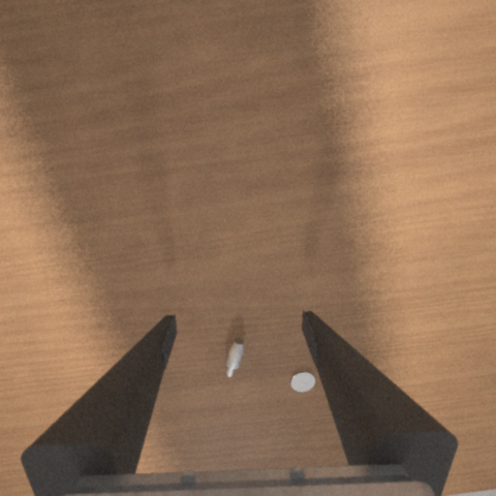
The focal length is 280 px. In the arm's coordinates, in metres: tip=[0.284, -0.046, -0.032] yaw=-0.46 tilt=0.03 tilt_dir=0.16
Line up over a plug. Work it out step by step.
Plug: pixel (234, 355)
Spot straight below the gripper: (238, 306)
Offset right in the image ≈ -0.005 m
Offset up in the image ≈ -0.034 m
Image right, in the arm's axes = (cos(yaw), sin(yaw)) = (cos(-0.46), sin(-0.46)) = (0.896, -0.444)
Image up, in the arm's axes = (-sin(yaw), cos(yaw)) = (0.444, 0.896)
Move = offset right * image right + offset up * image up = -0.005 * (0.896, -0.444) + (-0.034) * (0.444, 0.896) = (-0.020, -0.028) m
Goal = tip + move = (0.284, -0.046) + (-0.020, -0.028) = (0.264, -0.074) m
Distance to move = sqrt((-0.020)^2 + (-0.028)^2) = 0.034 m
Lined up already (within 0.02 m)? 0.034 >= 0.02, so no
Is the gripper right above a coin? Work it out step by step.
Coin: pixel (303, 381)
Spot straight below the gripper: (238, 306)
Offset right in the image ≈ 0.050 m
Offset up in the image ≈ -0.069 m
Image right, in the arm's axes = (cos(yaw), sin(yaw)) = (cos(-0.46), sin(-0.46)) = (0.896, -0.444)
Image up, in the arm's axes = (-sin(yaw), cos(yaw)) = (0.444, 0.896)
Move = offset right * image right + offset up * image up = 0.050 * (0.896, -0.444) + (-0.069) * (0.444, 0.896) = (0.014, -0.084) m
Goal = tip + move = (0.284, -0.046) + (0.014, -0.084) = (0.298, -0.130) m
Distance to move = sqrt(0.014^2 + (-0.084)^2) = 0.085 m
Lined up (within 0.02 m)? 0.085 >= 0.02, so no
